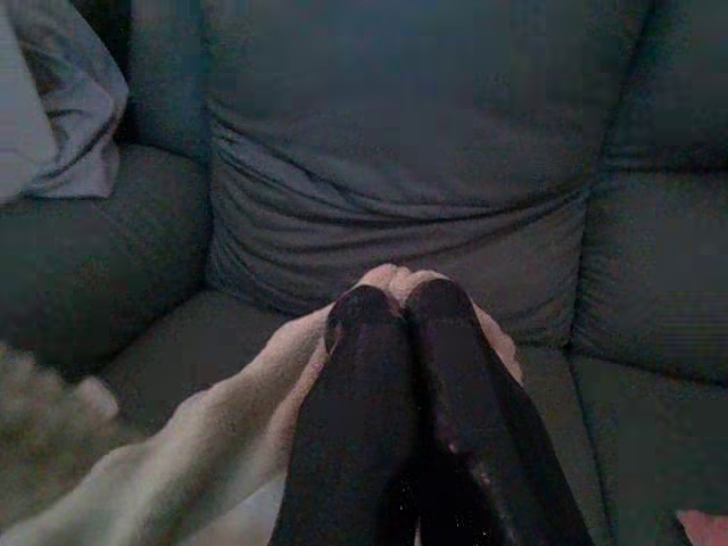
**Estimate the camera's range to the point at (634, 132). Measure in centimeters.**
51.2 centimeters.

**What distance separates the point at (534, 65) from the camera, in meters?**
0.458 meters.

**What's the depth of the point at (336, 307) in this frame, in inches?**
3.5 inches.

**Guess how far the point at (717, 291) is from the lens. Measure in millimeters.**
498 millimeters.

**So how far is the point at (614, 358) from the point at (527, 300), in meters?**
0.125 meters.

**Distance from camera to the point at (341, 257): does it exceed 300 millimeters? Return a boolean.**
True

